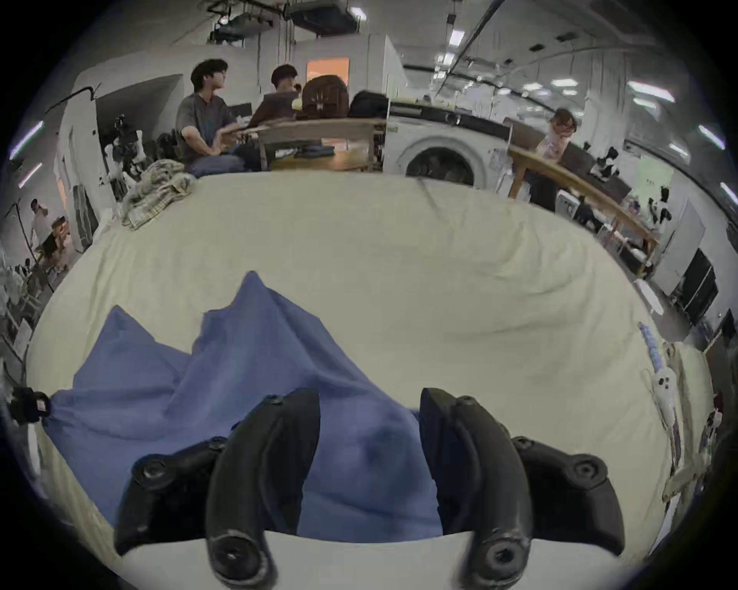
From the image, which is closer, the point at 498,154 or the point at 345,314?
the point at 345,314

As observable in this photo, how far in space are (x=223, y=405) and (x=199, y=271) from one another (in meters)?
0.222

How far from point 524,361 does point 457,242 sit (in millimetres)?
218

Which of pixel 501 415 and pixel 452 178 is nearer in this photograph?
pixel 501 415

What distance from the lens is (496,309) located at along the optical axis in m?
0.238

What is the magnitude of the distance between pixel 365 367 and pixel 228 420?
0.422 ft

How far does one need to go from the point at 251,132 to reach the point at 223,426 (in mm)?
1310

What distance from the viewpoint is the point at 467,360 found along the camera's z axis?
19.3cm

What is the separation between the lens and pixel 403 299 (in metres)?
0.244

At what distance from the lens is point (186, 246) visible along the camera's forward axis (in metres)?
0.312

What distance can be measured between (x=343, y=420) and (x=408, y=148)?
1.059 m

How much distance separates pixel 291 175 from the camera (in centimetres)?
60.2

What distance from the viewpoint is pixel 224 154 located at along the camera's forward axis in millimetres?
971

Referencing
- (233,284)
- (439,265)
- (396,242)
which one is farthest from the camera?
(396,242)

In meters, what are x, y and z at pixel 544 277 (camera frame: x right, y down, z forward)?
(0.295, -0.029, 0.289)

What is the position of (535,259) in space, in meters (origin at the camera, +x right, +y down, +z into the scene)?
(0.309, -0.067, 0.326)

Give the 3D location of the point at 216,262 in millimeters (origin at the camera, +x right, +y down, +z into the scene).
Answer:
(-233, -51, 281)

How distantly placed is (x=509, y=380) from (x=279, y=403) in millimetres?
205

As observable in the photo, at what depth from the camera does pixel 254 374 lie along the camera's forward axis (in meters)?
0.164

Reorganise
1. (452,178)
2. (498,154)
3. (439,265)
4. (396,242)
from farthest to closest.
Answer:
(452,178)
(498,154)
(396,242)
(439,265)

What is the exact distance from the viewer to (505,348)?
20.1 centimetres

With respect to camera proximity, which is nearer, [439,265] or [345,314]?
[345,314]

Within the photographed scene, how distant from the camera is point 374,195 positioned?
46.5 centimetres
